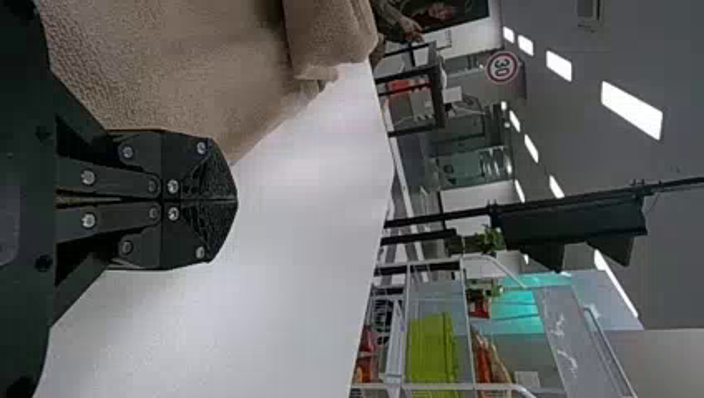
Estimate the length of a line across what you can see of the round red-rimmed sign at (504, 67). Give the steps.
Real size ≈ 45.4 cm
Endpoints: (487, 67), (518, 67)
Apparent size = 518 − 487 = 31 px
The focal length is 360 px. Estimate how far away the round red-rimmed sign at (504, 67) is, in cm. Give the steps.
Depth = focal length × real size / apparent size = 360 × 45.4 / 31 = 527.2 cm
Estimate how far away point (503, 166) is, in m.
7.450
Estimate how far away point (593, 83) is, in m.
4.211
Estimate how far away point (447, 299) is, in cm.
219.0
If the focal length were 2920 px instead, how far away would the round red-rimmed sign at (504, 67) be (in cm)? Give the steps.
Depth = focal length × real size / apparent size = 2920 × 45.4 / 31 = 4276.4 cm
